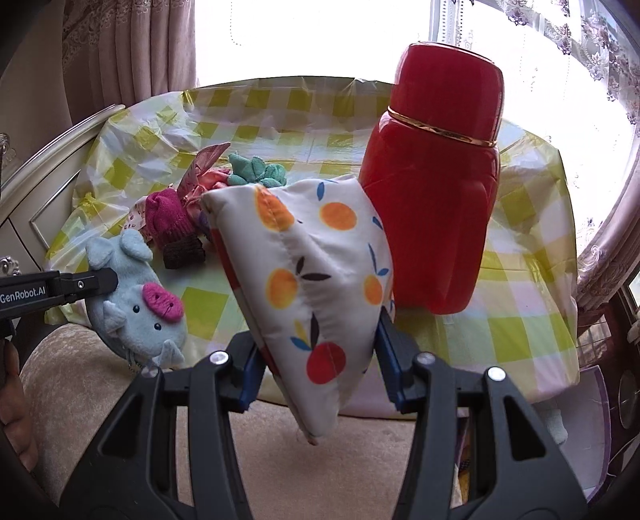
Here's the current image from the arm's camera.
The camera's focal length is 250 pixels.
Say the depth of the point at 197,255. roughly 251mm
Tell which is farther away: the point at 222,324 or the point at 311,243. the point at 222,324
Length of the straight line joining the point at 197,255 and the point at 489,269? roughly 360mm
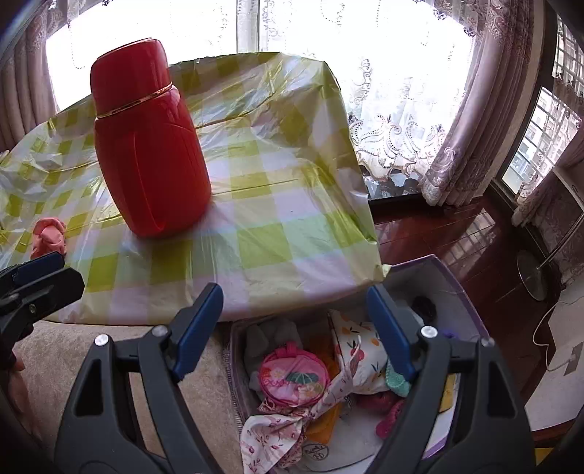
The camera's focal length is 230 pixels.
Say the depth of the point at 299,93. roughly 335mm
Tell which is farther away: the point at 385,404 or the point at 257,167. the point at 257,167
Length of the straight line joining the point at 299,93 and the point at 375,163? roughly 810mm
